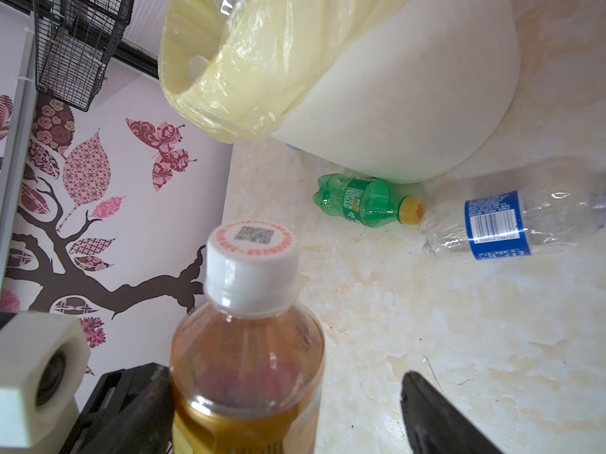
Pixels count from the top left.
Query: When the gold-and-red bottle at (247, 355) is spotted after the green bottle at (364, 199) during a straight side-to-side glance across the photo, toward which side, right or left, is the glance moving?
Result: left
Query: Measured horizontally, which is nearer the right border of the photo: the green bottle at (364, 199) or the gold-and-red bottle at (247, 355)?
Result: the green bottle
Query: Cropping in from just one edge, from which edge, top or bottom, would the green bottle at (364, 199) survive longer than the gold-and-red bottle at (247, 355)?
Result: bottom
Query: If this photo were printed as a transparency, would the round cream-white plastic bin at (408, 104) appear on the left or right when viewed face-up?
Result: right
